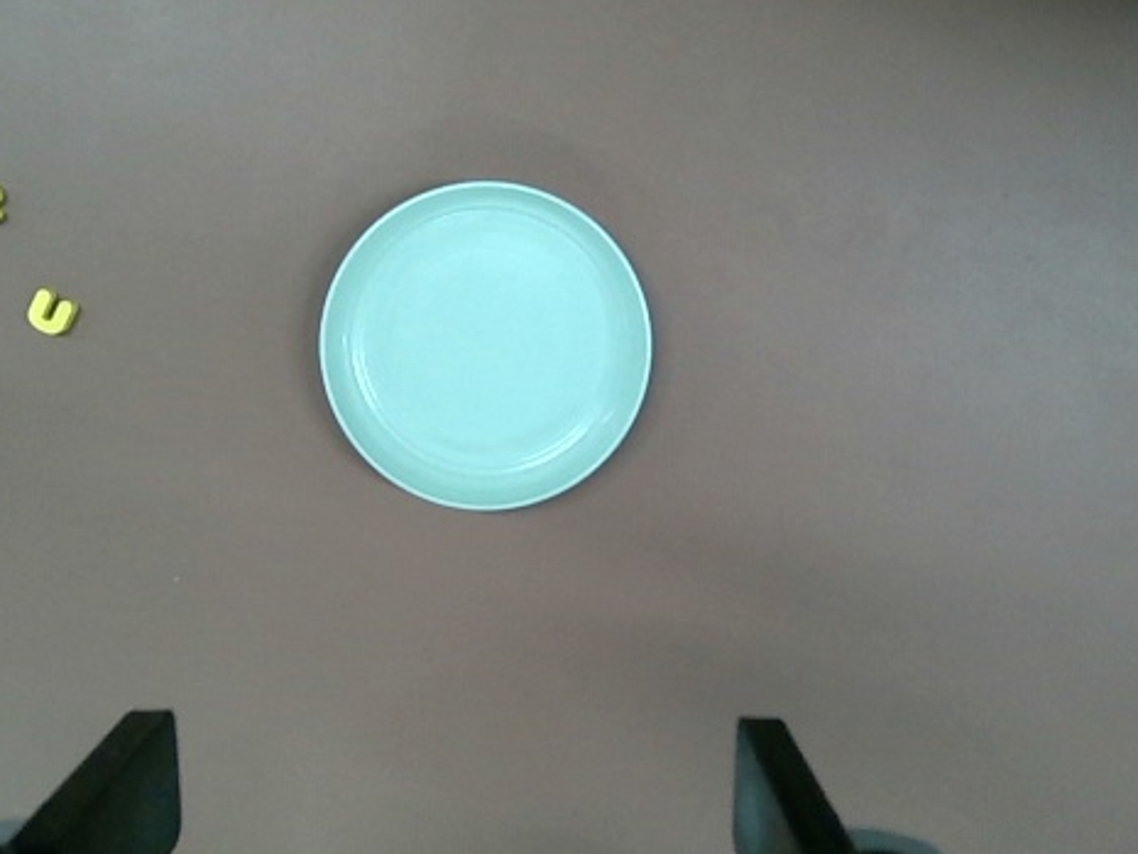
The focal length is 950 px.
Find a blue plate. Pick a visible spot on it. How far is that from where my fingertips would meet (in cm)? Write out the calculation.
Where the fingertips would meet: at (465, 737), depth ≈ 16.4 cm
Blue plate: at (485, 326), depth ≈ 58.6 cm
Forward = object depth - fingertip depth = 58.6 - 16.4 = 42.2 cm
Right of the fingertips ≈ -1.5 cm
Down from the fingertips ≈ -10.1 cm
Distance = sqrt(forward^2 + right^2 + down^2) = sqrt(42.2^2 + (-1.5)^2 + (-10.1)^2) = 43.4 cm
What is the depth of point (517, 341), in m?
0.588
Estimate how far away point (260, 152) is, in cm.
56.9
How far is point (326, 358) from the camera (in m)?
0.570
